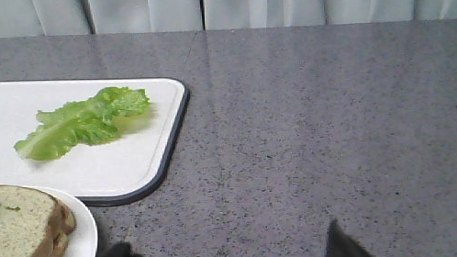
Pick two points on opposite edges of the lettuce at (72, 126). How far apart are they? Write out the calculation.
Physical span: about 15.0 cm
Edges: (14, 147), (148, 100)
Span in pixels = sqrt((148 - 14)^2 + (147 - 100)^2) = 142 px
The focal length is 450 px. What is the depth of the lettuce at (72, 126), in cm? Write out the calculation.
Depth = focal length * physical span / span in pixels = 450 * 15.0 / 142 = 47.5 cm
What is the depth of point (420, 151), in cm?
45.1
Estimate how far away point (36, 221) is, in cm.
34.9
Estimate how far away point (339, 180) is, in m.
0.425
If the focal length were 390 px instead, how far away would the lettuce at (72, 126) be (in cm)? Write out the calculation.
Depth = focal length * physical span / span in pixels = 390 * 15.0 / 142 = 41.2 cm
